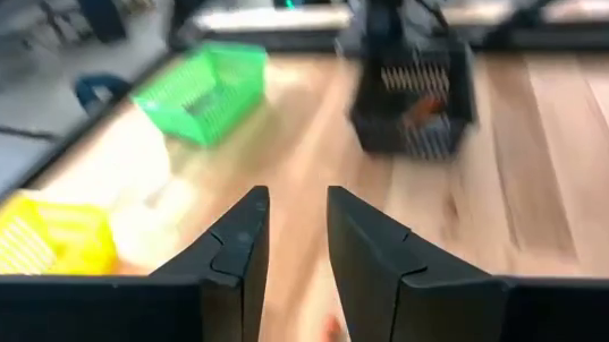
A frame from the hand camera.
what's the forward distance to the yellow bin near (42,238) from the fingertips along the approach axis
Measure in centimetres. Approximately 20.2 cm
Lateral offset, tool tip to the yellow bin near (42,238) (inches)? Left: 9.0 in
